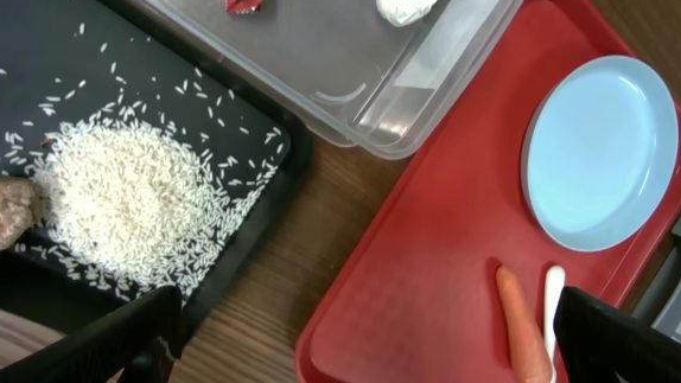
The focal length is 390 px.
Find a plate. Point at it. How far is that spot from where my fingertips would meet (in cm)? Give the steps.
Where the fingertips would meet: at (368, 307), depth ≈ 9.5 cm
Plate: at (602, 141), depth ≈ 37.8 cm
Forward = object depth - fingertip depth = 37.8 - 9.5 = 28.3 cm
Right of the fingertips ≈ 22.8 cm
Down from the fingertips ≈ -6.3 cm
Straight-line distance = sqrt(forward^2 + right^2 + down^2) = sqrt(28.3^2 + 22.8^2 + (-6.3)^2) = 36.9 cm
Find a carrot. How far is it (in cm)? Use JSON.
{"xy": [530, 363], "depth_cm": 36.2}
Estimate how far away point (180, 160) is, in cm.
26.6
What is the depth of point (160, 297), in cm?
8.7
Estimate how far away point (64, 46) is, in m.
0.24
